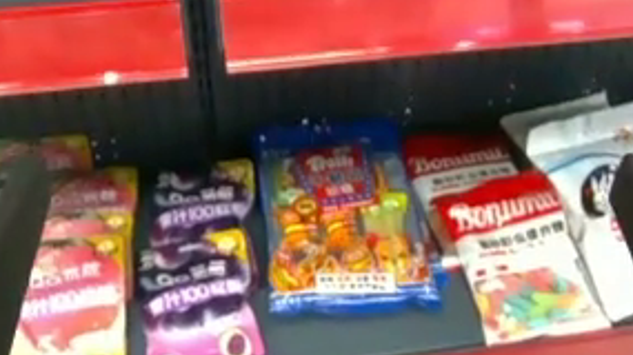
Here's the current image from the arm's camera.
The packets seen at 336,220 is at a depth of 72.0 cm.
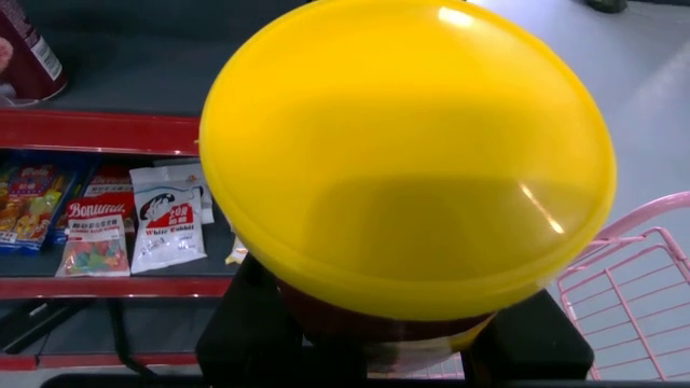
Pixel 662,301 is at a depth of 129.6 cm.
